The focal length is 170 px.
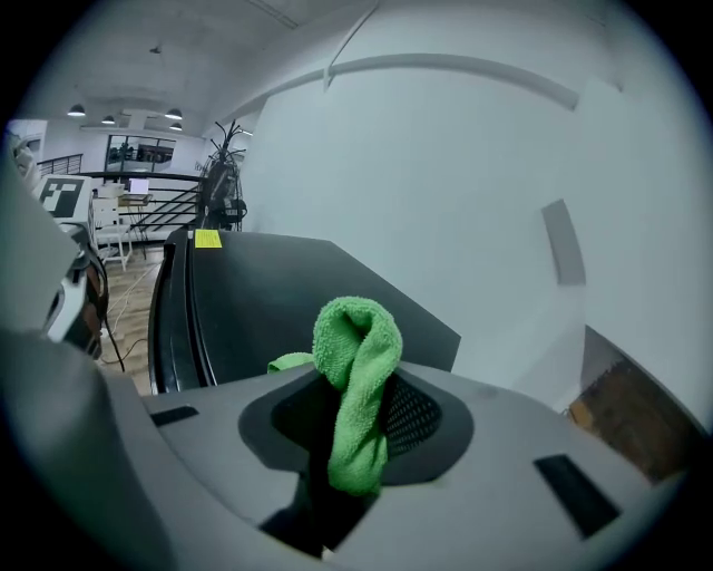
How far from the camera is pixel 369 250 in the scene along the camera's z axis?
0.687 metres

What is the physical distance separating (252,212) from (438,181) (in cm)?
138.9

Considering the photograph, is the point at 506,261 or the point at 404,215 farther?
the point at 404,215

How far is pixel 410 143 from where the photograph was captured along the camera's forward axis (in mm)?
523

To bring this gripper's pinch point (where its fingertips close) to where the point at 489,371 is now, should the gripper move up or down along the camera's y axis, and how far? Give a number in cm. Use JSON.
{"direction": "down", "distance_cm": 25.7}

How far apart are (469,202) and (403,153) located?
31.5 centimetres

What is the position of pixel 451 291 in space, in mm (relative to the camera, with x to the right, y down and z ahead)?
(313, 29, 529)

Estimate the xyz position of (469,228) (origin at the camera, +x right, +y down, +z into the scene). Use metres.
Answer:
(0.356, -0.178, 0.474)

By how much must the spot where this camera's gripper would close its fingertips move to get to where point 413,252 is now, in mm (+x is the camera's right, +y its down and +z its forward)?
(204, -164, 481)

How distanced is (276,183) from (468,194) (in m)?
1.135

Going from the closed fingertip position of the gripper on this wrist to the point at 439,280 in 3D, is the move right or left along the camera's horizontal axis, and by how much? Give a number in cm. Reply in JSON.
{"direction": "right", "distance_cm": 28.3}

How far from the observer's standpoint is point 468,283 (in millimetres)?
496

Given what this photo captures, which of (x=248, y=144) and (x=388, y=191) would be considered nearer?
(x=388, y=191)

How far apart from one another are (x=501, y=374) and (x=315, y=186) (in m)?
1.152

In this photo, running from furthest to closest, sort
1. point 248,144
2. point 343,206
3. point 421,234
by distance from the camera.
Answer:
point 248,144 → point 343,206 → point 421,234

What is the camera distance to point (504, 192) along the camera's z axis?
0.395m

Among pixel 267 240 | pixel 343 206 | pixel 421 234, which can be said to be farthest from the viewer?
pixel 343 206

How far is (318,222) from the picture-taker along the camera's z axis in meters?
0.823

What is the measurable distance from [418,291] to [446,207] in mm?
309

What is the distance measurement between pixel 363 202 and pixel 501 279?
58.9cm

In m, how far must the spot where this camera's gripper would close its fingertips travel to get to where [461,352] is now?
0.591

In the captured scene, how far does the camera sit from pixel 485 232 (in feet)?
1.475

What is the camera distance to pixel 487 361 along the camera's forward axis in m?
0.468

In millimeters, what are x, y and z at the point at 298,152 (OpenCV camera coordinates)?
(-378, -806, 849)

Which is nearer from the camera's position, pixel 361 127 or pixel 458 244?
pixel 458 244

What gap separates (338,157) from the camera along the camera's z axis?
0.704 m

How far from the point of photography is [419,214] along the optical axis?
1.828ft
